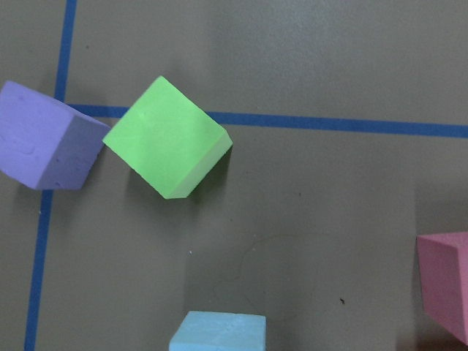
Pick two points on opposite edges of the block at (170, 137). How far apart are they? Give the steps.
Actual size ~ 5.8 cm
Endpoints: (140, 173), (197, 107)
Apparent size = sqrt((197 - 140)**2 + (173 - 107)**2) = 87 px
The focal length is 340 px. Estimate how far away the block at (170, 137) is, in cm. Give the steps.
Depth = focal length * actual size / apparent size = 340 * 5.8 / 87 = 22.7 cm
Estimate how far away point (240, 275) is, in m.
0.274
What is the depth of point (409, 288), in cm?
26.1
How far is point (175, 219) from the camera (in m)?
0.281
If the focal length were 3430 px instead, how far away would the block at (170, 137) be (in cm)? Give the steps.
Depth = focal length * actual size / apparent size = 3430 * 5.8 / 87 = 228.7 cm
